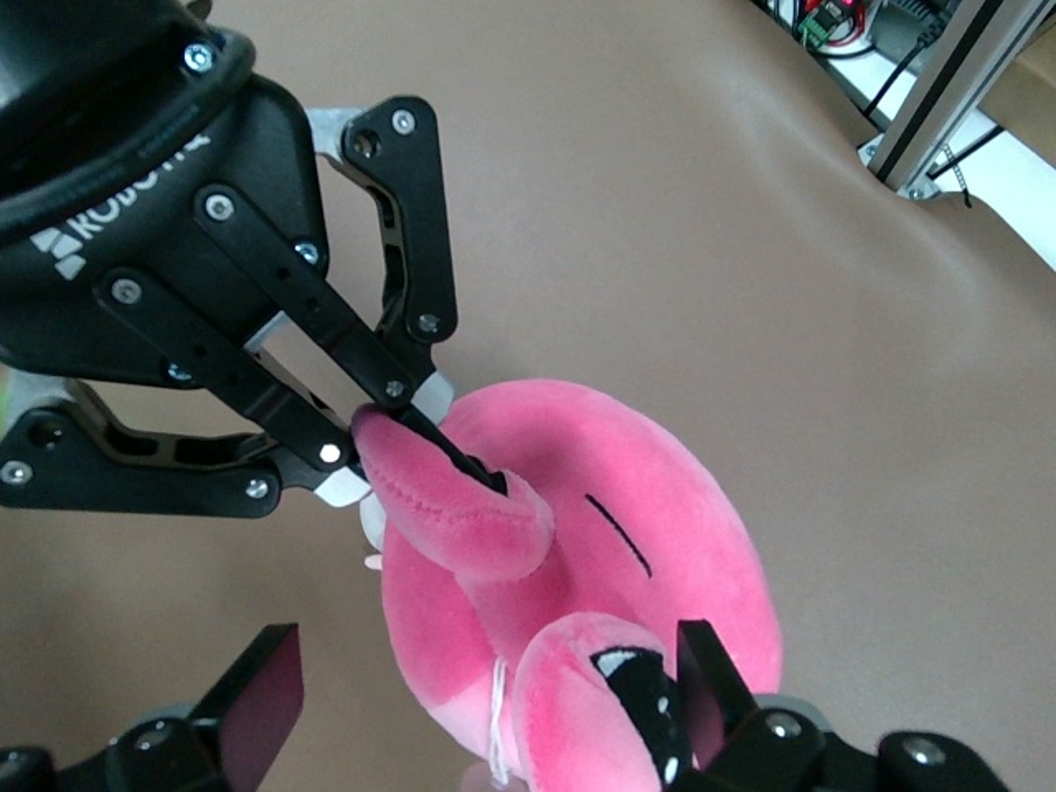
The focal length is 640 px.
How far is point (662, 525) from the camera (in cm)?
20.8
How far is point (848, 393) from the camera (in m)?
0.584
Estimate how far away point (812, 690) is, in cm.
54.1
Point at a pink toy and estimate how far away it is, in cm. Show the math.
Location: (537, 601)
Endpoints: (388, 621), (755, 555)
Span in the image = √((755 - 388)² + (621 - 555)²) = 373 px
Real span ≈ 12.8 cm
Depth = focal length · real span / span in the image = 640 · 12.8 / 373 = 22.0 cm
